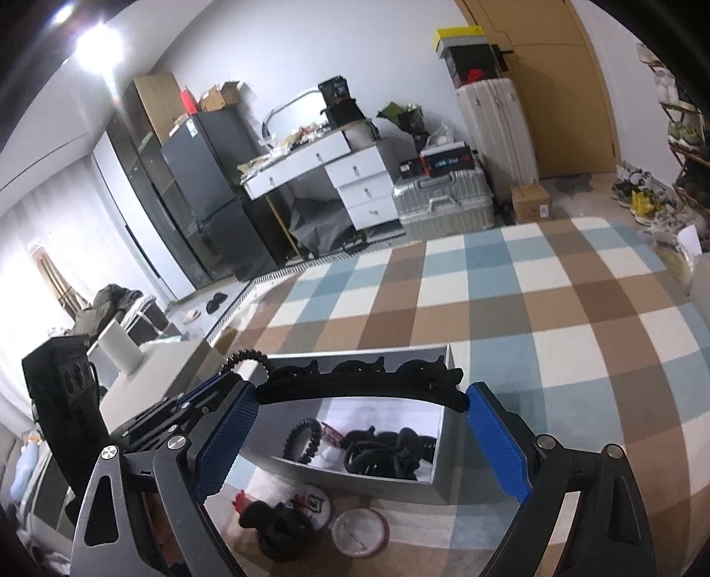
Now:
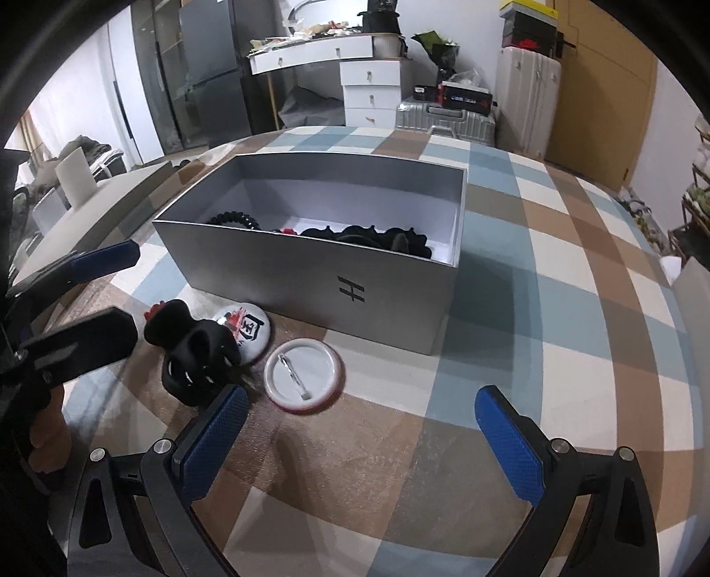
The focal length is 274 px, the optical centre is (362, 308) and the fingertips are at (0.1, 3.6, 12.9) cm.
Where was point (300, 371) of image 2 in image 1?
[357, 531]
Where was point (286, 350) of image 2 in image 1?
[344, 518]
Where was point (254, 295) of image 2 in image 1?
[311, 482]
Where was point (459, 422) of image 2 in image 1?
[474, 547]
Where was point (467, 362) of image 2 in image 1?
[478, 503]
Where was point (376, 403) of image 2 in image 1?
[413, 544]
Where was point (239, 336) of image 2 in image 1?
[308, 512]
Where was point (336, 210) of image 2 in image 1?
[360, 400]
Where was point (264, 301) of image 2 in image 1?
[320, 485]
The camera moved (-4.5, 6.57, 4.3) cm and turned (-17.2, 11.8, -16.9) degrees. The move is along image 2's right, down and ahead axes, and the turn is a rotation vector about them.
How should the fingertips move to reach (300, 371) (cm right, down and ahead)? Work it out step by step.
In image 1: (357, 531)
Lens distortion: too large to triangulate
Depth ≈ 13.7 cm
Right of the camera ≈ -3.3 cm
Down from the camera ≈ 3.3 cm
From the fingertips = (right, down, depth) - fingertips = (-3.3, 3.3, 13.7) - (0.1, 3.6, 12.9) = (-3.4, -0.3, 0.8) cm
Would closing now pinch that exact spot? maybe
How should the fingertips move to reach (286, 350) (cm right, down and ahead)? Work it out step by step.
In image 1: (344, 518)
Lens distortion: too large to triangulate
Depth ≈ 14.4 cm
Right of the camera ≈ -4.2 cm
Down from the camera ≈ 2.3 cm
From the fingertips = (right, down, depth) - fingertips = (-4.2, 2.3, 14.4) - (0.1, 3.6, 12.9) = (-4.3, -1.3, 1.5) cm
Would closing now pinch that exact spot? no
